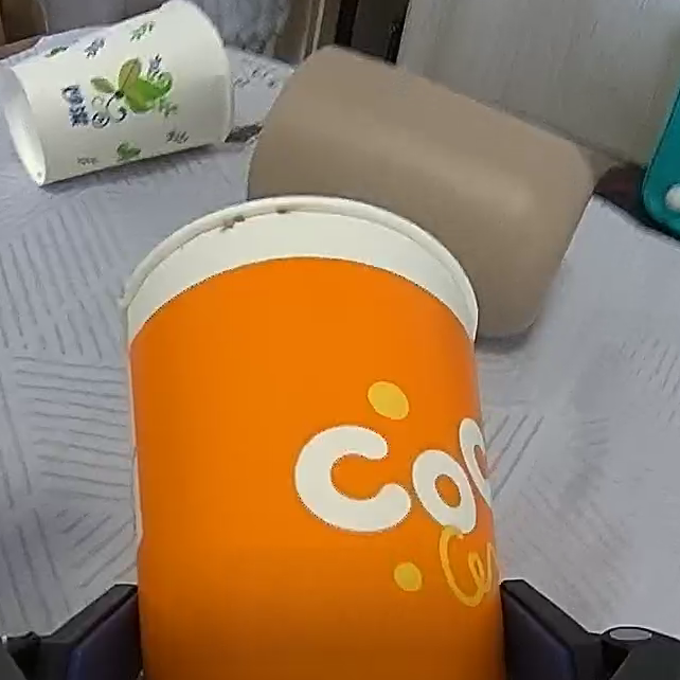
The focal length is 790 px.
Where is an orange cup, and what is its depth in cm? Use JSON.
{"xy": [315, 569], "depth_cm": 11.0}
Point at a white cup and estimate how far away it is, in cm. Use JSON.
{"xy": [144, 86], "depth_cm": 28.0}
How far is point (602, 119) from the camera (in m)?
0.812
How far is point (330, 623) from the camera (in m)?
0.107
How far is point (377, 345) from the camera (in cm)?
13.6
